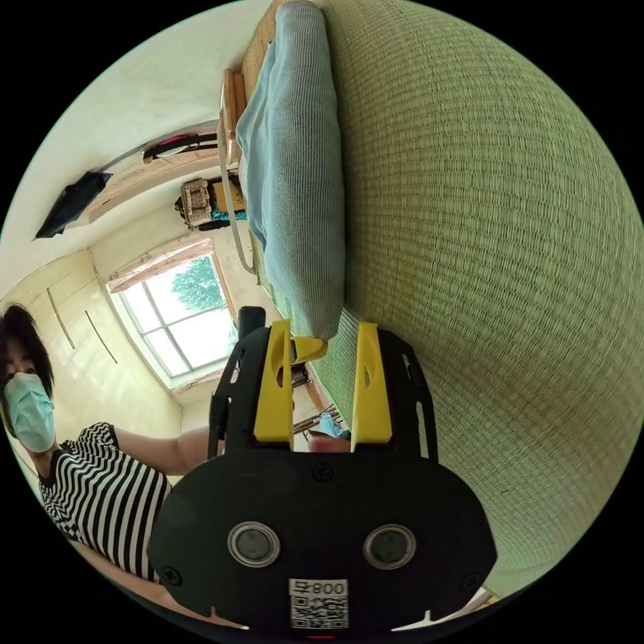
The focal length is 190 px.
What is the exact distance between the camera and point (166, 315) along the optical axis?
3.045m

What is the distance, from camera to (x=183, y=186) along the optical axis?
151.1 centimetres

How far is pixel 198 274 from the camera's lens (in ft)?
9.785

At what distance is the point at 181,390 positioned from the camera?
3674 millimetres

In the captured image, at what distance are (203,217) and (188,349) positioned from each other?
3047 millimetres

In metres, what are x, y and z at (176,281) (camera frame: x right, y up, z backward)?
(-2.809, 0.873, -2.832)

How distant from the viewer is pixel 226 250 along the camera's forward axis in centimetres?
291.3

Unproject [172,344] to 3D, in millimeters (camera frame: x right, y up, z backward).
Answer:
(-3412, -373, -3375)

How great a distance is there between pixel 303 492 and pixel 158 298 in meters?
4.323

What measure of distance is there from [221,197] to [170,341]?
320.4 centimetres

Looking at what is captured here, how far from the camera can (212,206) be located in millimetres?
1879

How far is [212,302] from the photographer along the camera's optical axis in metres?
3.426

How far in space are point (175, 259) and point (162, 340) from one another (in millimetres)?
1923

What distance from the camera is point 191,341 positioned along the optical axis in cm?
359.3

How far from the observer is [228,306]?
347.2 cm

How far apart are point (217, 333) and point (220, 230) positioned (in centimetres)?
222.1

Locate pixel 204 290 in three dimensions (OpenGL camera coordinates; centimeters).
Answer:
(-235.2, 73.6, -321.1)

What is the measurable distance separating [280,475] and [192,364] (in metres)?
5.046
